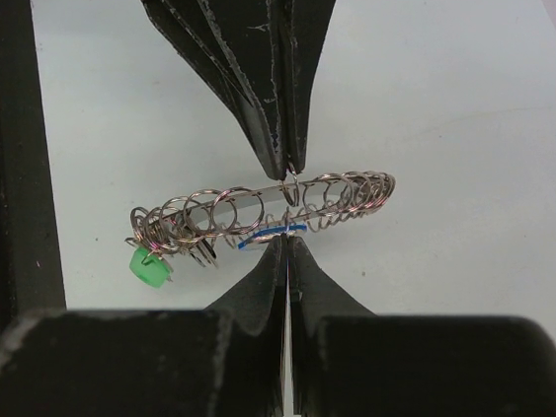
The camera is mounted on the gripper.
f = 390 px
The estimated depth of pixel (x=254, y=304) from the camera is 83 millimeters.
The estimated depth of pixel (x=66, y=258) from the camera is 302 millimeters.
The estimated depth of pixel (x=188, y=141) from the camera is 355 millimeters.
